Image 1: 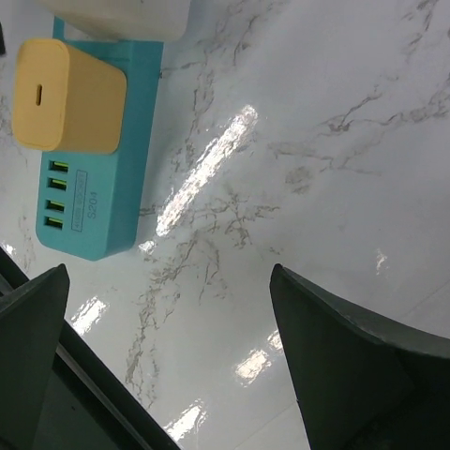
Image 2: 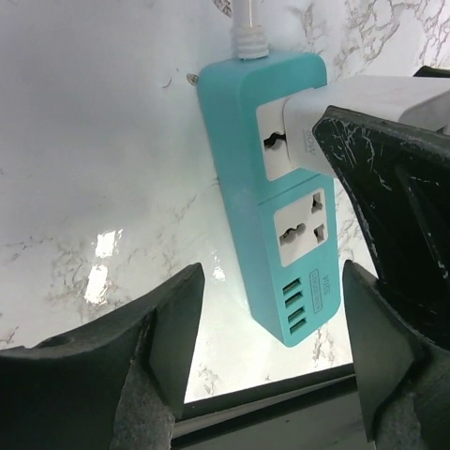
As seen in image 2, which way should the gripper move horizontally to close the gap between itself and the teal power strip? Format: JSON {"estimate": "right"}
